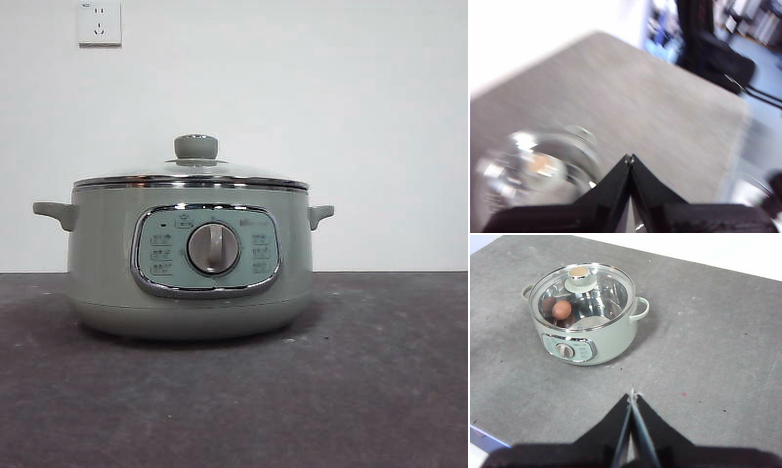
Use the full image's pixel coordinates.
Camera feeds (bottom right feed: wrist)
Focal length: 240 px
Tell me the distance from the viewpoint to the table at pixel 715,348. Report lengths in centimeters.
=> Around 59.9 cm.
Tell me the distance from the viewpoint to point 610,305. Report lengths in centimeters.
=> Around 62.7 cm.
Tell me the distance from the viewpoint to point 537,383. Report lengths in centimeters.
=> Around 56.1 cm.
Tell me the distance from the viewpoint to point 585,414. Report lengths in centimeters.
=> Around 50.9 cm.
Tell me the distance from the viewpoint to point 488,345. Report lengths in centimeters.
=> Around 63.9 cm.
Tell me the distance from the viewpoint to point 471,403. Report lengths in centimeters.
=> Around 53.5 cm.
